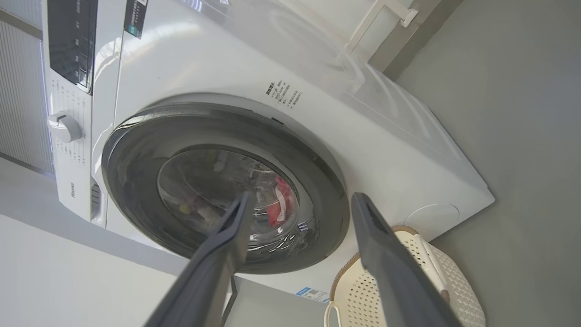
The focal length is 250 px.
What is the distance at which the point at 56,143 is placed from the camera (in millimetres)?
472

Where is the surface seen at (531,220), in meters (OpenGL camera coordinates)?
(0.409, -0.097, -0.395)

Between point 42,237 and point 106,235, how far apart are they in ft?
1.13

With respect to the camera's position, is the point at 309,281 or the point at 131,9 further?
the point at 309,281

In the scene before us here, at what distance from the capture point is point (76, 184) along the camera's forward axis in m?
0.52

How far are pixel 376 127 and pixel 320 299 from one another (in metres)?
0.60

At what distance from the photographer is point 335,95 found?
348 mm

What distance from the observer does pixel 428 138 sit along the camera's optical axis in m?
0.45

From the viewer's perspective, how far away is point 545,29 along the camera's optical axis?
50.9 cm

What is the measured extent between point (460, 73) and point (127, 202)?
0.92m

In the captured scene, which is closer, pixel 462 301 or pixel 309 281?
pixel 462 301

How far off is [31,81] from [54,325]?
1.31 meters

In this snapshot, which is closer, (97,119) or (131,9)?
(131,9)

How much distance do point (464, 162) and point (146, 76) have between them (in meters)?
0.58

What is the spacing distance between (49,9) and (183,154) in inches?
10.70

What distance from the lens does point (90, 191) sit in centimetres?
52.4

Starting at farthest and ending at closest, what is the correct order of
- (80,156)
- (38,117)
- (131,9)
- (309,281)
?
(38,117)
(309,281)
(80,156)
(131,9)

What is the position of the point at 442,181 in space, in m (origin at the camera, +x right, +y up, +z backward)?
(0.262, -0.030, -0.415)

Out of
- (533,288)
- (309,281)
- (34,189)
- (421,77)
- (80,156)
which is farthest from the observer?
(34,189)

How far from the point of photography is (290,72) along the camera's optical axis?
1.078ft

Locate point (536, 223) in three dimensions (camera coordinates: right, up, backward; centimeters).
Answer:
(41.0, -10.0, -38.6)

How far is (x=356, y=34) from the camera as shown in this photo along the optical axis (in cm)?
93.5

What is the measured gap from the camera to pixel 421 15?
0.86 m
